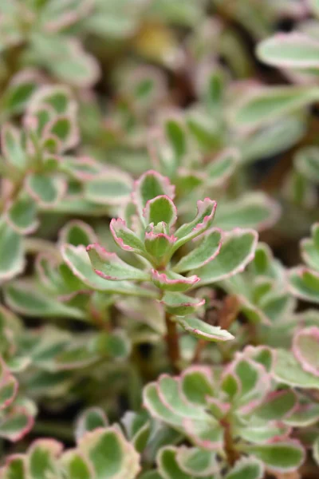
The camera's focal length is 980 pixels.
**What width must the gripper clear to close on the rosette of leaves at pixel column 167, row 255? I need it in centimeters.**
Approximately 3.9 centimeters

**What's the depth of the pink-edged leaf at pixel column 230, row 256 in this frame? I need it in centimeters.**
Approximately 23.1 centimeters

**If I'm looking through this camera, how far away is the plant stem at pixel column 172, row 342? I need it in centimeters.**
Approximately 24.1 centimeters

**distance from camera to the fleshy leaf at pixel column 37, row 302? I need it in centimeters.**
Approximately 26.2 centimeters

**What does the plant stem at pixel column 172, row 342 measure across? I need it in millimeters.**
Approximately 3 millimeters

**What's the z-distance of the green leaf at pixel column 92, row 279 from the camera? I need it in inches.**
Approximately 8.8 inches

